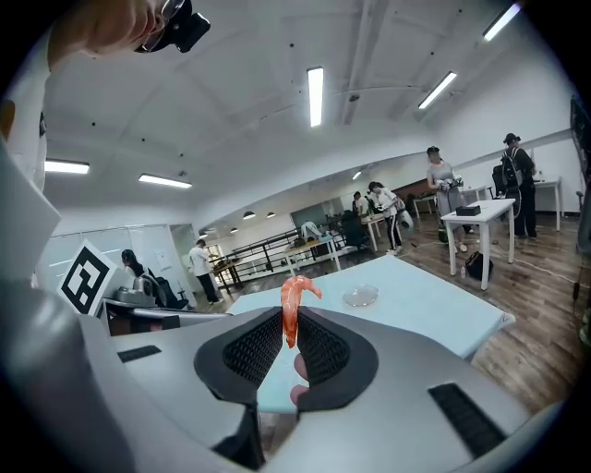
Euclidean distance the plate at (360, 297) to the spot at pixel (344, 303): 0.08m.
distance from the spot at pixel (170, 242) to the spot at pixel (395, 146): 6.55m.
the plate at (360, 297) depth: 0.57m.
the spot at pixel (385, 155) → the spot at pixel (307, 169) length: 2.19m.
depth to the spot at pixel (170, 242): 2.90m.
